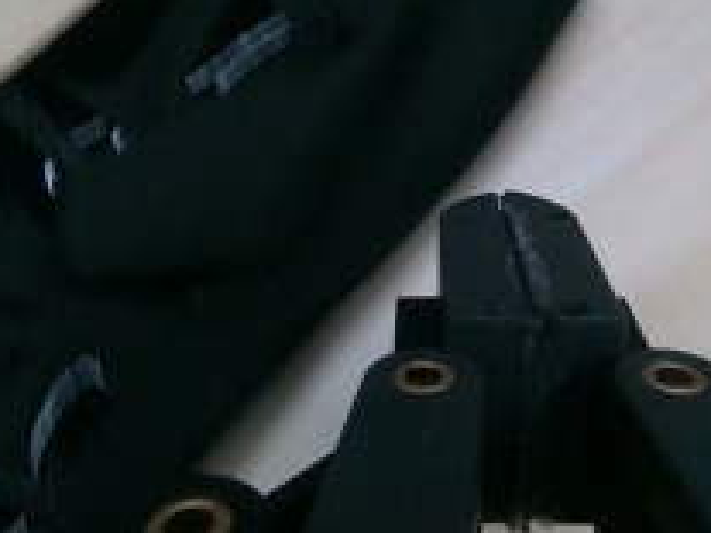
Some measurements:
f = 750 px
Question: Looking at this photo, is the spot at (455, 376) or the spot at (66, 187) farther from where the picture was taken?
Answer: the spot at (66, 187)

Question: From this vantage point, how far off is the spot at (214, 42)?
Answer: 6.3 inches

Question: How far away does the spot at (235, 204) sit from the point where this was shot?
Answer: 5.5 inches

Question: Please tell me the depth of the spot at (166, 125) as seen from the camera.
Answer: 5.9 inches

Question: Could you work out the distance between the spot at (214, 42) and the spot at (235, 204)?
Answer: 1.6 inches

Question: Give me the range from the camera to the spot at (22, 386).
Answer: 5.2 inches

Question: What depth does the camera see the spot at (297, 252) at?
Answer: 5.5 inches

